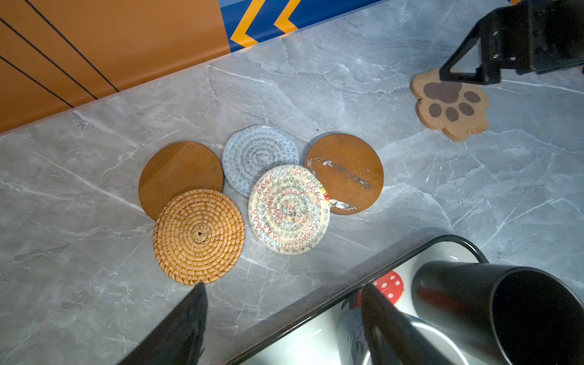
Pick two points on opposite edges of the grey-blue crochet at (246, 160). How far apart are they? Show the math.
Actual span: about 10.5 cm
Edges: (224, 175), (287, 135)
Span in pixels = sqrt((287 - 224)^2 + (175 - 135)^2) = 75 px
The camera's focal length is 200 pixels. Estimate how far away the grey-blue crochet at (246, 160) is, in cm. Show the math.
Distance = focal length * actual span / span in pixels = 200 * 10.5 / 75 = 28.0 cm
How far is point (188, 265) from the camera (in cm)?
24.6
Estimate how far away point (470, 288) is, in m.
0.180
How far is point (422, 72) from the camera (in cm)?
34.5
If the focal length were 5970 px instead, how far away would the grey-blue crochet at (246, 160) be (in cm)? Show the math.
Distance = focal length * actual span / span in pixels = 5970 * 10.5 / 75 = 835.8 cm
